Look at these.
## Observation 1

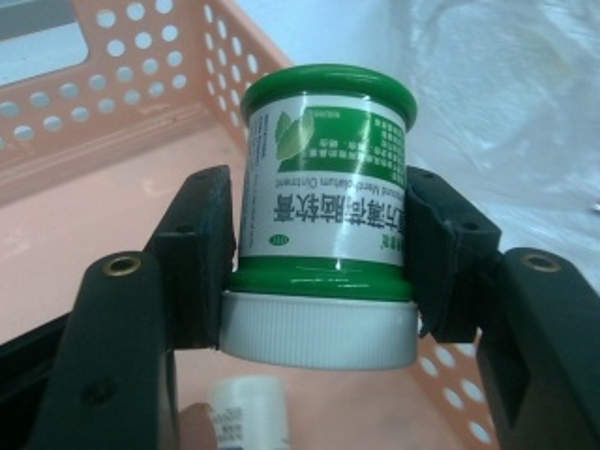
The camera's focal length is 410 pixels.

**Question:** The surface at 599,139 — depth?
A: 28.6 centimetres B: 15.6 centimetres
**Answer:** A

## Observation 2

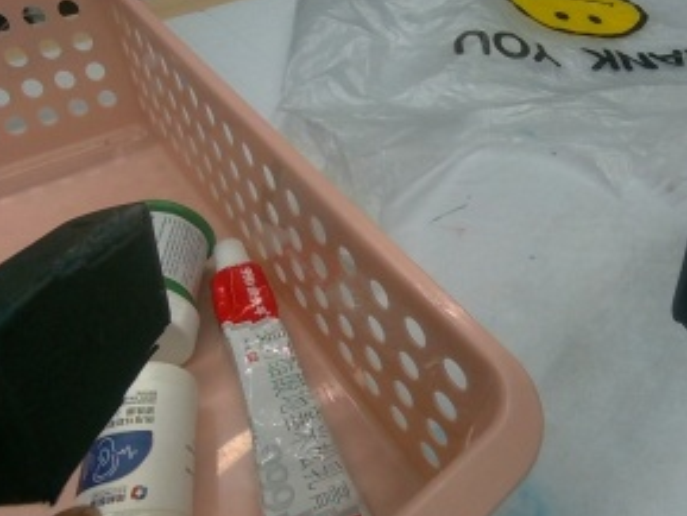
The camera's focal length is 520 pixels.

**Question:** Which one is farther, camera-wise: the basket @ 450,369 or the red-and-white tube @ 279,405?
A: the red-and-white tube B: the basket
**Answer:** A

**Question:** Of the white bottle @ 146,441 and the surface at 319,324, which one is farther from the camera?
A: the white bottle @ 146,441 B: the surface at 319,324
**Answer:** B

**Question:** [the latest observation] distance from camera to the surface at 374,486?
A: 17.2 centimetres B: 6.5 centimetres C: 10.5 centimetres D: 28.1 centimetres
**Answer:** A

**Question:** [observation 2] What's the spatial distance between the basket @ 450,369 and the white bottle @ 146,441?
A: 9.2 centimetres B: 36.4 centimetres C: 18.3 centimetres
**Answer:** A

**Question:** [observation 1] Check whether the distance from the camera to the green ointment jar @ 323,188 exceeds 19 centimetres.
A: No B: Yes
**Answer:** A

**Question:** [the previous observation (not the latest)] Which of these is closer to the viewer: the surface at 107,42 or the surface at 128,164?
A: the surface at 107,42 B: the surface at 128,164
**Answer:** A

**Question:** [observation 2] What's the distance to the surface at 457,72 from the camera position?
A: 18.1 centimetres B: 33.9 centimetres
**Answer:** B

